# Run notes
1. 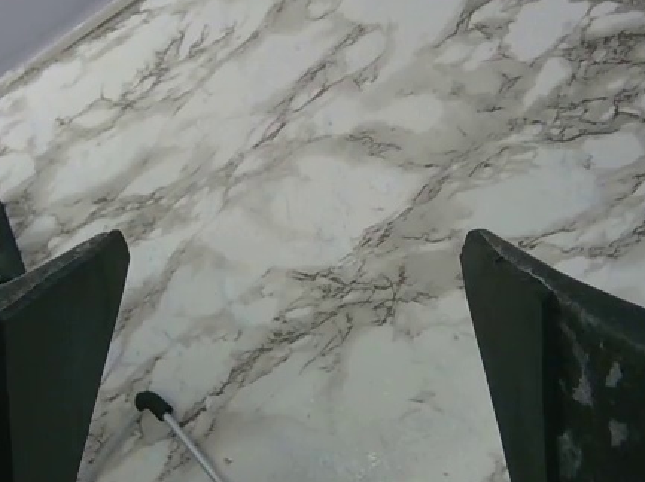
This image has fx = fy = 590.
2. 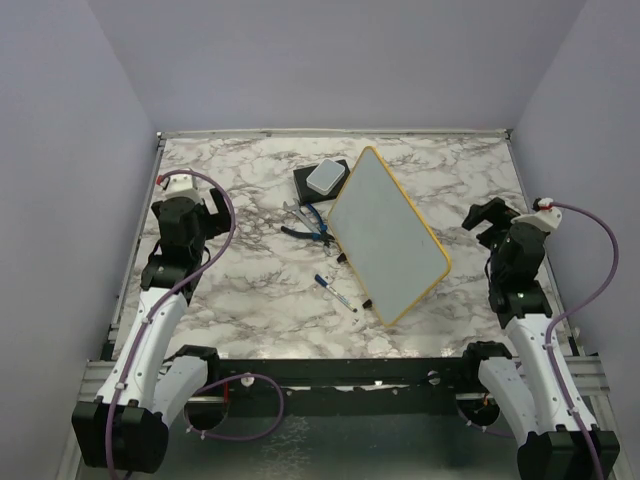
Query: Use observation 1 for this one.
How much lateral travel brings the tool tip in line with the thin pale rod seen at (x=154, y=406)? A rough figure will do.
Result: left 10 centimetres
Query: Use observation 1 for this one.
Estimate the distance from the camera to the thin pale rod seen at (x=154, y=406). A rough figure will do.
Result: 37 centimetres
